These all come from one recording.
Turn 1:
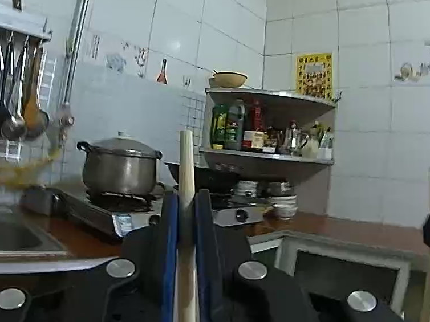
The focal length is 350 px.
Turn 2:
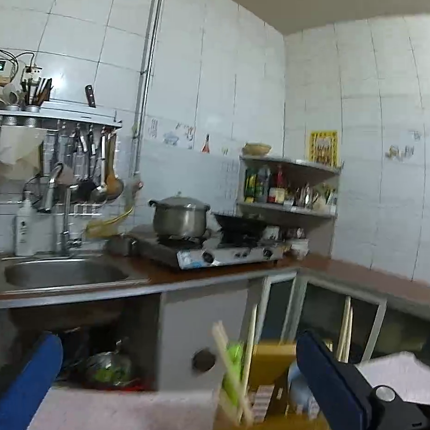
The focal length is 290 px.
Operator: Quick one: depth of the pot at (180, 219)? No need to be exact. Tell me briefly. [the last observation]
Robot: I'd say 1.22 m.
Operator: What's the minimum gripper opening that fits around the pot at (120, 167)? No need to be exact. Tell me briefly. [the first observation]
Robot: 0.24 m
